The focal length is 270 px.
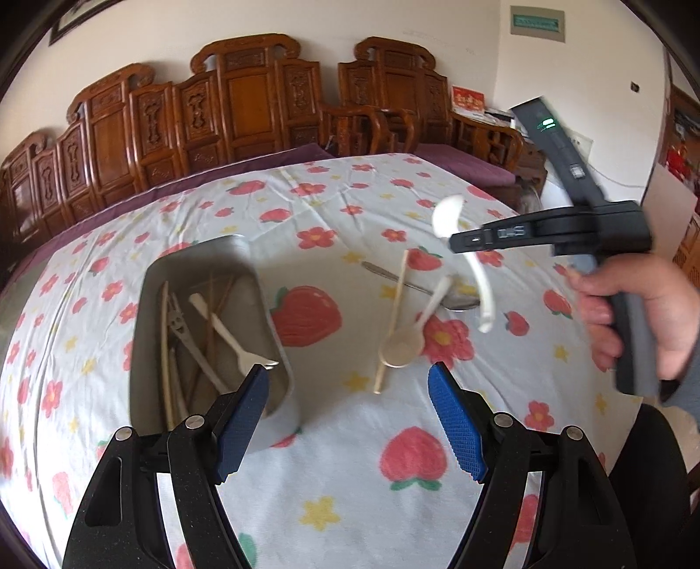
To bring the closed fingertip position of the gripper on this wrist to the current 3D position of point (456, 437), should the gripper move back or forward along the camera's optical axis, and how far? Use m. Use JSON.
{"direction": "back", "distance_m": 0.048}

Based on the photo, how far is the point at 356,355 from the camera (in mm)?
231

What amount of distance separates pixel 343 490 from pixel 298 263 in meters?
0.250

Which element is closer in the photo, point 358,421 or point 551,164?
point 551,164

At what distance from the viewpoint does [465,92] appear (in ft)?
4.029

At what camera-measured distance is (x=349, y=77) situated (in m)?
1.022

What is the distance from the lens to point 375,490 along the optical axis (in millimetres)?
151

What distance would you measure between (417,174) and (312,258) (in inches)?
15.73

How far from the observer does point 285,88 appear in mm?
944

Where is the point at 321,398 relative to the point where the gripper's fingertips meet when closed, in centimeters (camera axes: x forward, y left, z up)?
(7.2, 2.2, -4.5)

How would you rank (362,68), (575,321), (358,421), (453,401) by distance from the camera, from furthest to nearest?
(362,68), (575,321), (358,421), (453,401)

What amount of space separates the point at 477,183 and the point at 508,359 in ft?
3.110

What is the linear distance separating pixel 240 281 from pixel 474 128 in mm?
1510

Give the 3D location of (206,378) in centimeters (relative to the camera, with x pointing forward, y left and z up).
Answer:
(20.5, 12.5, -7.1)

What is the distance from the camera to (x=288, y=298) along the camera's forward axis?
0.279 metres

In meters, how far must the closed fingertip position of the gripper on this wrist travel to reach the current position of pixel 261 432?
0.073

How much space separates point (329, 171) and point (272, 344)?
1.528 feet

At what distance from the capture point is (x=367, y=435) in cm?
18.1

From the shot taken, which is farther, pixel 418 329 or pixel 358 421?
pixel 418 329

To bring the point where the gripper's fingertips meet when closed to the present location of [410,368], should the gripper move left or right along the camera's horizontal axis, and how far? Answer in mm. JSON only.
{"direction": "right", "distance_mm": 53}

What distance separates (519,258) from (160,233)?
59.9cm

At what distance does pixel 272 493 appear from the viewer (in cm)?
14.5

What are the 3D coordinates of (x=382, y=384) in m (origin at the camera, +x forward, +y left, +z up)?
(0.211, -0.027, -0.071)

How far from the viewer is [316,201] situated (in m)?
0.445

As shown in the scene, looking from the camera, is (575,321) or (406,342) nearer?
(406,342)

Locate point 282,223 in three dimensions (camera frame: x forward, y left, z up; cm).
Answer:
(38.9, 10.1, 11.3)

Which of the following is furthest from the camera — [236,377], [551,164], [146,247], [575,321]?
[146,247]
